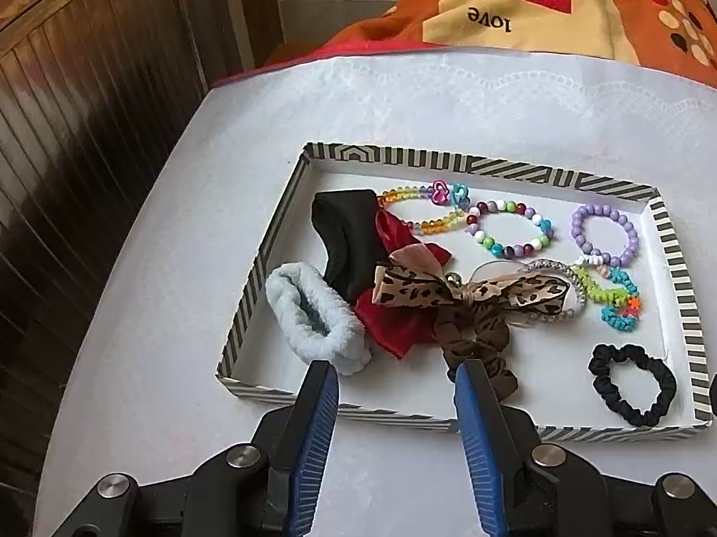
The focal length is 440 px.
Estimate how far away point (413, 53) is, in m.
0.44
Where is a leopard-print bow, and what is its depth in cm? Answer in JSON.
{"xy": [475, 304], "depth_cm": 30.1}
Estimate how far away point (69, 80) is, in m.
0.34
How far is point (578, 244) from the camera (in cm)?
35.7
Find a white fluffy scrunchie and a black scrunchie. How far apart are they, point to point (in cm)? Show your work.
White fluffy scrunchie: at (320, 327), depth ~ 27.1 cm
Black scrunchie: at (602, 355), depth ~ 28.2 cm
Difference in the image plane ~ 19.5 cm
Depth difference = 28.2 - 27.1 = 1.1 cm
Distance = sqrt(difference in the image plane**2 + depth difference**2) = sqrt(19.5**2 + 1.1**2) = 19.5 cm
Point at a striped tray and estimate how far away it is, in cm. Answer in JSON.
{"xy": [411, 165], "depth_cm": 38.8}
